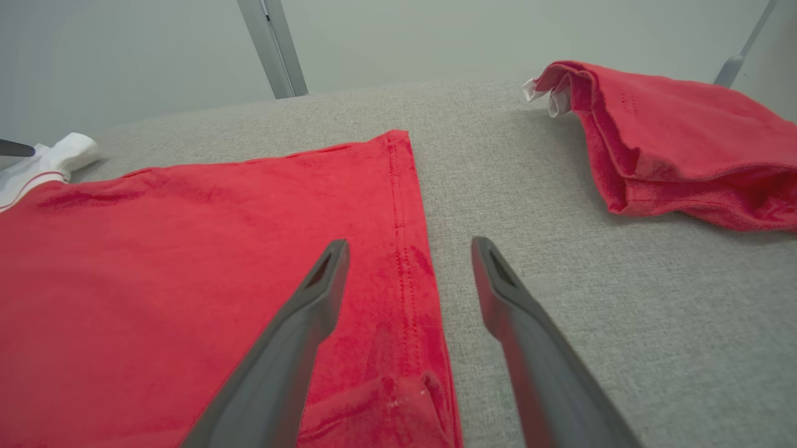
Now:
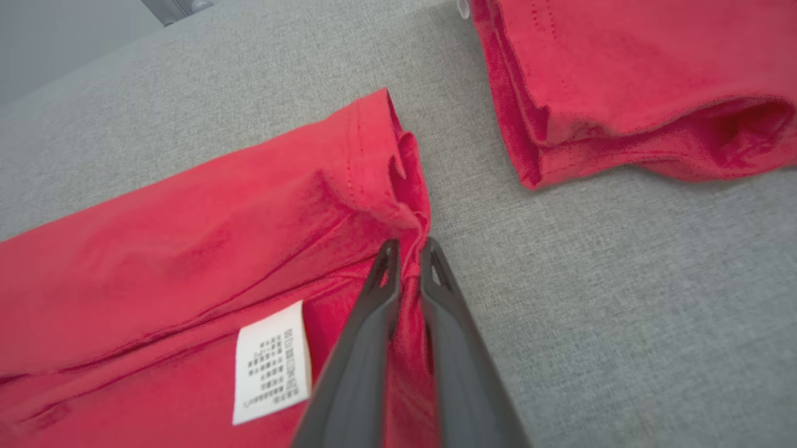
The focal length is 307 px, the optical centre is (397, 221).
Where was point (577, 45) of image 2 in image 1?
[651, 123]
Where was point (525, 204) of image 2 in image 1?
[609, 230]
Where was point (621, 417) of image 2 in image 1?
[712, 393]
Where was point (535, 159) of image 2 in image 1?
[621, 193]
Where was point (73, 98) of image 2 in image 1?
[232, 117]
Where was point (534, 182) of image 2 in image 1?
[619, 209]
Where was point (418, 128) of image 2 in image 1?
[519, 173]
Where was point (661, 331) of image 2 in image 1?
[733, 332]
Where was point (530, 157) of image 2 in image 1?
[615, 193]
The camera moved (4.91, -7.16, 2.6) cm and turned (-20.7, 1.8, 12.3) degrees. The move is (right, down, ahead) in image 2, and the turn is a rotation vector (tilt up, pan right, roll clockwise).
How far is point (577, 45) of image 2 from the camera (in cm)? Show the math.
Same point in image 1: (651, 123)
Lens distortion: too large to triangulate
Depth: about 10.3 cm
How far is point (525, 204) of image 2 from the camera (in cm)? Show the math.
Same point in image 1: (609, 230)
Lens distortion: small
With the camera's turn undone = (609, 230) rotated by (20.7, -1.8, -12.3) degrees = (597, 68)
Disparity in y = 68 - 204 = -136 px
Pixels from centre = 68 - 221 = -153 px
Depth = (focal length * move down - pixels from centre * move ahead) / disparity = (307 * (-7.16) - (-153) * 2.6) / (-136) = (-2198.12 - (-397.8)) / (-136) = -1800.32 / (-136) = 13.2 cm
